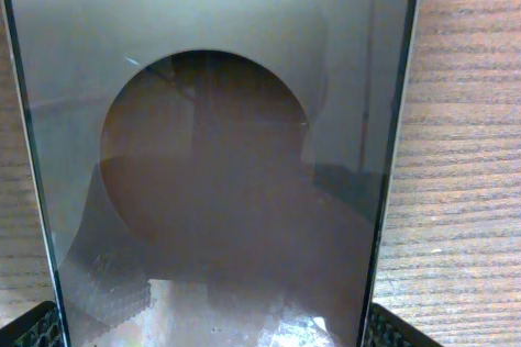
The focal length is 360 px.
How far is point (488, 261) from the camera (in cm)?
10.7
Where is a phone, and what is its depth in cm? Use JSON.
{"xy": [212, 108], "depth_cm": 8.0}
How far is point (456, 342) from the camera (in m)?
0.12
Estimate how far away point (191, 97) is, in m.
0.08
